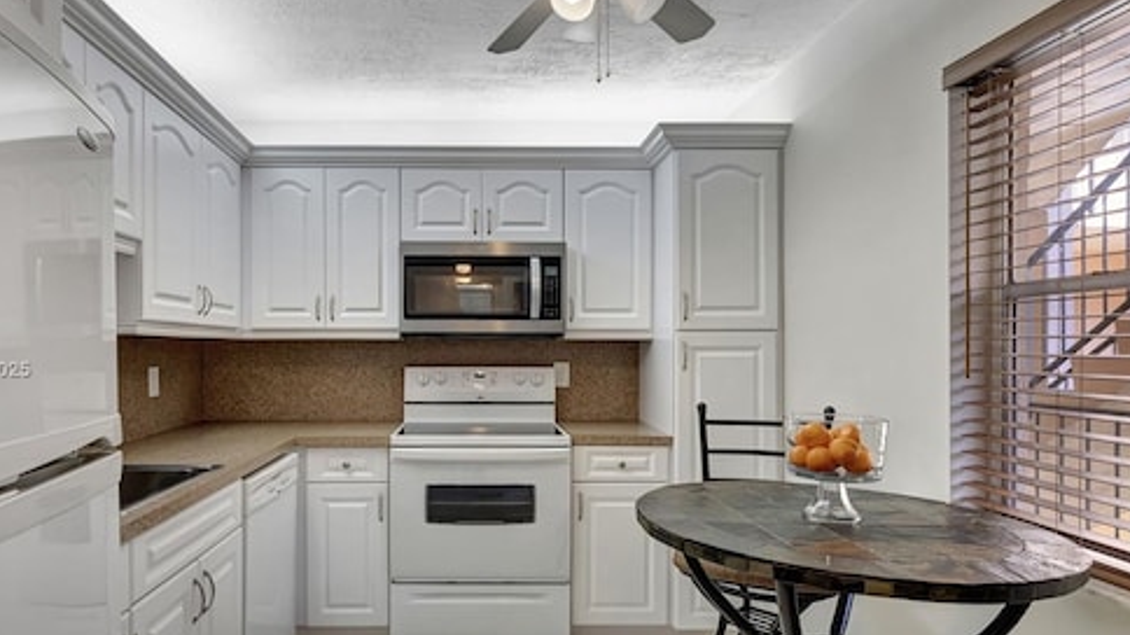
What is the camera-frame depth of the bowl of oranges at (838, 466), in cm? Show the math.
Edges: (832, 406), (832, 524)
Physical size across the line of sight ≈ 27.8 cm
Size in the image = 524 − 406 = 118 px
Focal length ≈ 710 px
Distance = focal length × physical size / size in the image = 710 × 27.8 / 118 = 167.3 cm
